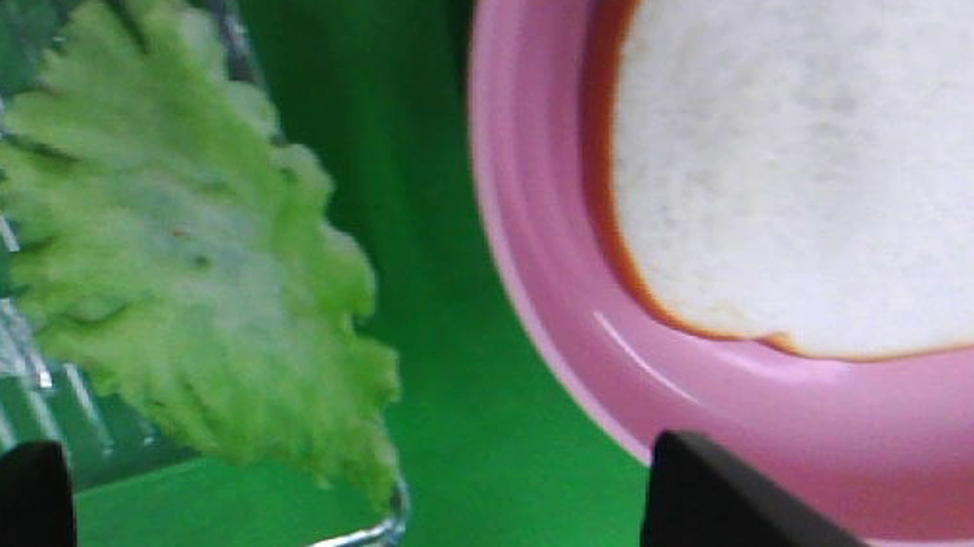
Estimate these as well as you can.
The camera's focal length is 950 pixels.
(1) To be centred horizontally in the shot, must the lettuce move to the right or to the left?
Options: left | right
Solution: right
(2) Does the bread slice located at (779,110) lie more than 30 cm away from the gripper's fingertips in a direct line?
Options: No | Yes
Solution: No
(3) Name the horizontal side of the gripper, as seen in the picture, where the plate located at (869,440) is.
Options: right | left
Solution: right
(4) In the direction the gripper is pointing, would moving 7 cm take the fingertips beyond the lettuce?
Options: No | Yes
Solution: No
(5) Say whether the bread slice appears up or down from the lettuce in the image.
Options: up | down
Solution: up
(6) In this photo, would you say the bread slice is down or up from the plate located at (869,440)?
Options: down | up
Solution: up
